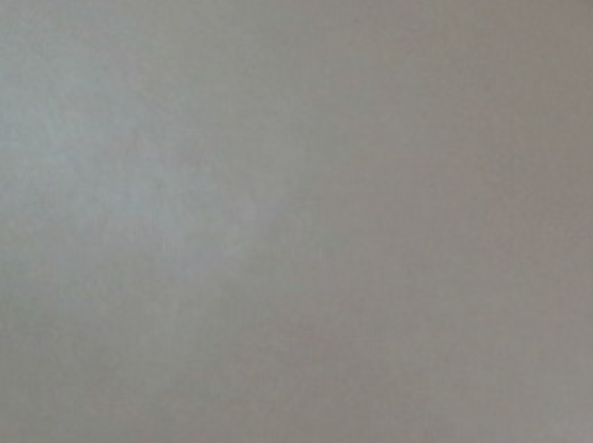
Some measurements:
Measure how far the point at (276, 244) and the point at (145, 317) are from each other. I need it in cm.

9.3

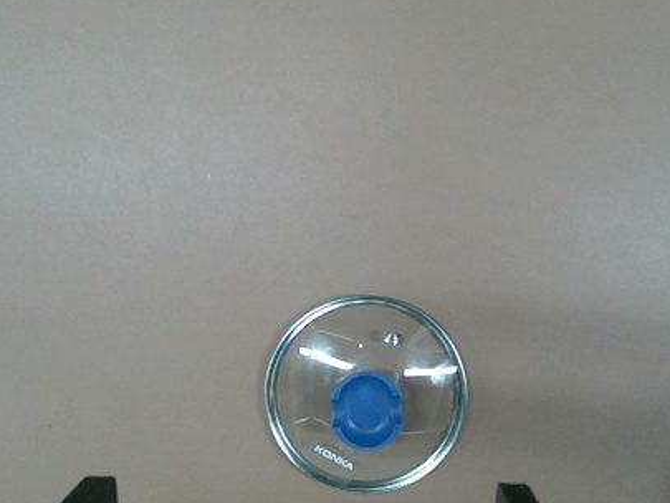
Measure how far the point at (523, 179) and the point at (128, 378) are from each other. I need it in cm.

38.1

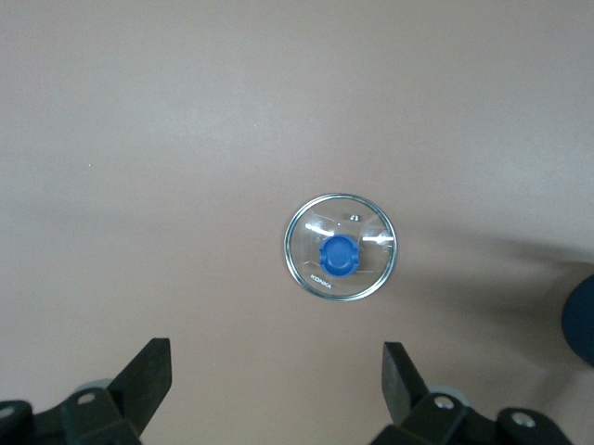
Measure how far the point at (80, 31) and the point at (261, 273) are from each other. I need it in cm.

47.6

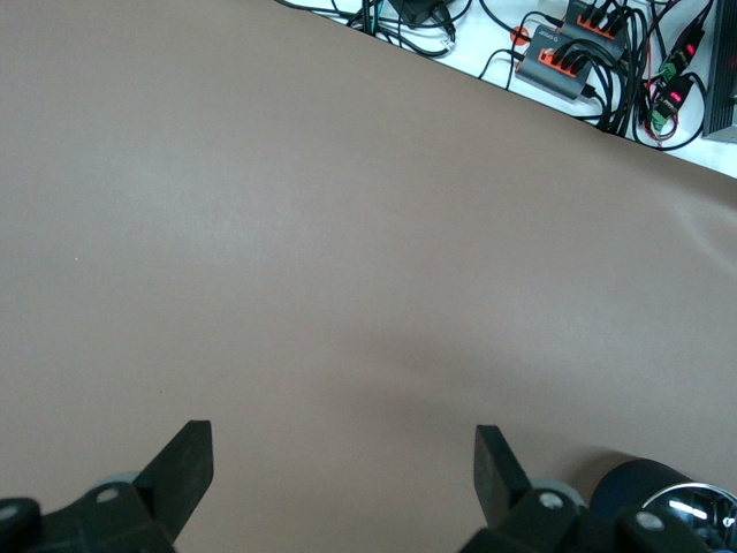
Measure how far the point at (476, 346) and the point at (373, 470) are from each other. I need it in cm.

22.2

